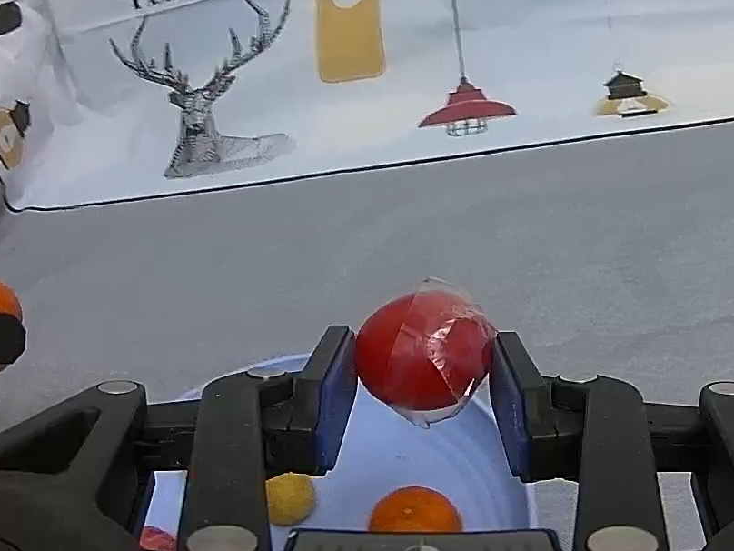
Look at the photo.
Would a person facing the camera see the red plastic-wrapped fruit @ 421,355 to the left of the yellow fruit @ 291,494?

yes

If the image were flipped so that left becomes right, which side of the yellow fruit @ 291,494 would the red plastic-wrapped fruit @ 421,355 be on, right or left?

left

